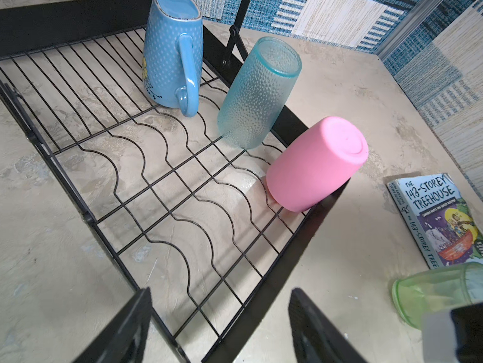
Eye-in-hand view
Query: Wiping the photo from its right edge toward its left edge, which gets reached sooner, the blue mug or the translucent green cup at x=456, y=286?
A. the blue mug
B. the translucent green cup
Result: B.
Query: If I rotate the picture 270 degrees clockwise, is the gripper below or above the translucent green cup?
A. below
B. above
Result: A.
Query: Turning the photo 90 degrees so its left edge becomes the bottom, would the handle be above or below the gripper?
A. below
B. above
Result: A.
